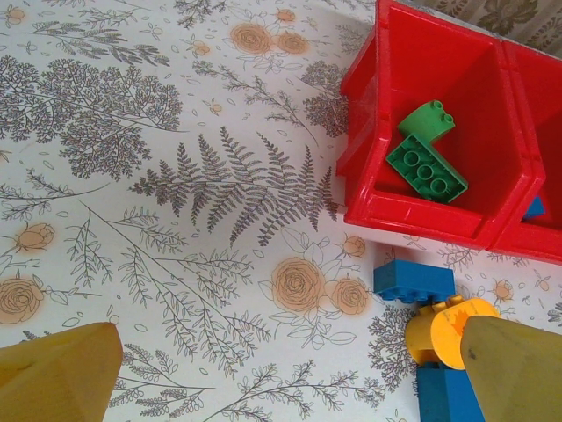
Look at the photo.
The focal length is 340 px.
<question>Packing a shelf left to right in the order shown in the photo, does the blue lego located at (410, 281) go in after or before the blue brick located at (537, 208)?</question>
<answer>Before</answer>
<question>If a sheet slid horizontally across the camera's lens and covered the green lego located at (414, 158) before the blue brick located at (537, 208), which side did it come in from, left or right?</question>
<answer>Left</answer>
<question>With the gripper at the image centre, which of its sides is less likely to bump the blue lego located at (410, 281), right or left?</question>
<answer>Left</answer>
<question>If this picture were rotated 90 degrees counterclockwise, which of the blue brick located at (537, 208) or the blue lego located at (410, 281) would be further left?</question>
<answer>The blue brick</answer>
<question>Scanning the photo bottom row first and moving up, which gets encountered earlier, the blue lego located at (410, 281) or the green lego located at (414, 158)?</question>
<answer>The blue lego</answer>
